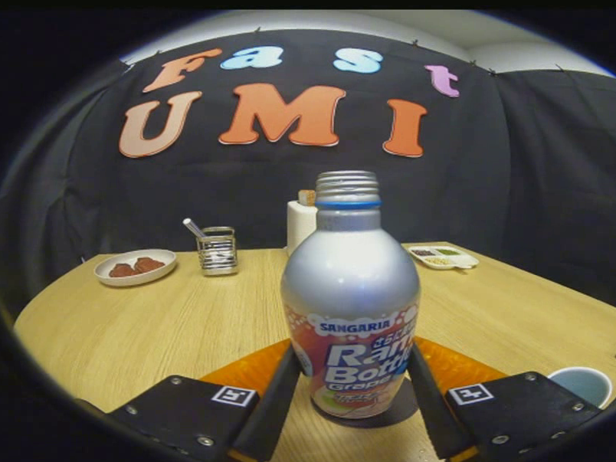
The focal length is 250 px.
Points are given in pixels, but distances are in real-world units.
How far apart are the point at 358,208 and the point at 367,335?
0.194 feet

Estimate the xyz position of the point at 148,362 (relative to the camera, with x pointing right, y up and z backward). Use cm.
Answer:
(-17.6, -14.7, -18.7)

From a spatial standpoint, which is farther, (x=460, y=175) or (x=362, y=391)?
(x=460, y=175)

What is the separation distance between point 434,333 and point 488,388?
224 mm

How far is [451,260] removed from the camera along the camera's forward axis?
50.3 centimetres

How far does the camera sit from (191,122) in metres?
0.612

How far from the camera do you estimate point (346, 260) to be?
0.307 ft

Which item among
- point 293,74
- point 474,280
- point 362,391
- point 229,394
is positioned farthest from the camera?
point 293,74

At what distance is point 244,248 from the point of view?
706 millimetres

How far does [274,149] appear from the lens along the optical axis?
0.662 meters

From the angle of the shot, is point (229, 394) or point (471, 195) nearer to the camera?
point (229, 394)

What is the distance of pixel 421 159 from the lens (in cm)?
71.8

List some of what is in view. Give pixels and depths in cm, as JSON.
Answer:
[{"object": "orange coaster", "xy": [247, 371], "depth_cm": 9.5}, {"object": "small tray", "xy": [443, 256], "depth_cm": 53.8}, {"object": "upright silver bottle", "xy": [349, 305], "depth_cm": 8.7}, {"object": "utensil holder", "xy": [218, 250], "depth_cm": 45.4}, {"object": "plate", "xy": [135, 267], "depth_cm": 44.2}, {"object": "wooden tabletop", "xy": [155, 329], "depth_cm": 25.5}]

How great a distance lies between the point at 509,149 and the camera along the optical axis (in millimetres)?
763

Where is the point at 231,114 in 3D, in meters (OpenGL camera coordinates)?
(-0.230, 0.383, -0.623)

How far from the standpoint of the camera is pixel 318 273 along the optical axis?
9.4 cm

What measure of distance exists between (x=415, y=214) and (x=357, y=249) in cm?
73.2

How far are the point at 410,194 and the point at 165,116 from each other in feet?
2.694
